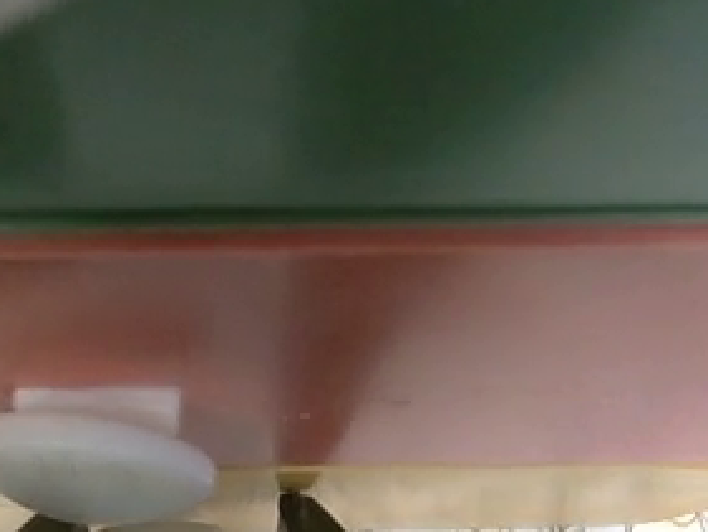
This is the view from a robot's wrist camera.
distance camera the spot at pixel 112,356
About 8.2 centimeters.
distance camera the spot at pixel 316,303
About 7.5 centimeters.
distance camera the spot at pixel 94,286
About 7.0 centimeters.
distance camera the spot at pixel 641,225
About 7.0 centimeters.
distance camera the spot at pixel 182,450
About 9.3 centimeters.
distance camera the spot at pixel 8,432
About 8.7 centimeters.
